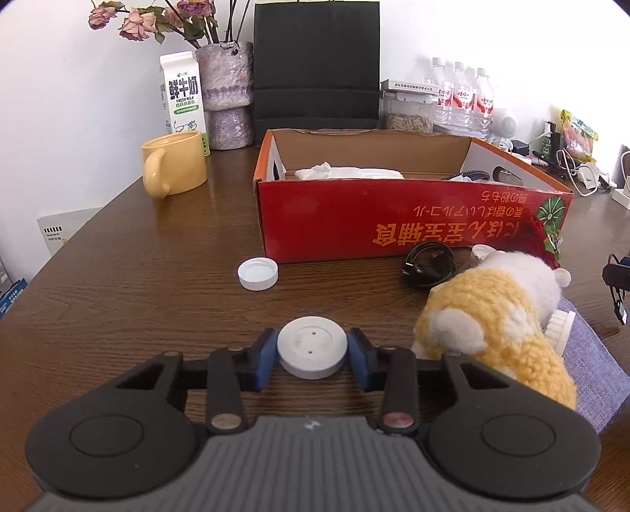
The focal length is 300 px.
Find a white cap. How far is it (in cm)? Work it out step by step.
Position in the image: (258, 274)
Endpoints: (238, 274), (278, 274)
Apparent span = 278 − 238 = 40 px
True span ≈ 3.0 cm
Depth = focal length × true span / apparent span = 300 × 3.0 / 40 = 22.5 cm
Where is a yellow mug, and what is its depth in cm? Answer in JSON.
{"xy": [175, 167], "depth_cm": 35.8}
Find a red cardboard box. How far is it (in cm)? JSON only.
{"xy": [394, 221], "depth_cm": 21.9}
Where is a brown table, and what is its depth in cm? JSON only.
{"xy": [138, 284], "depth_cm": 21.9}
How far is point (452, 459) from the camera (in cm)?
4.4
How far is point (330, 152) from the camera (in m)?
0.401
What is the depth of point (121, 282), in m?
0.221
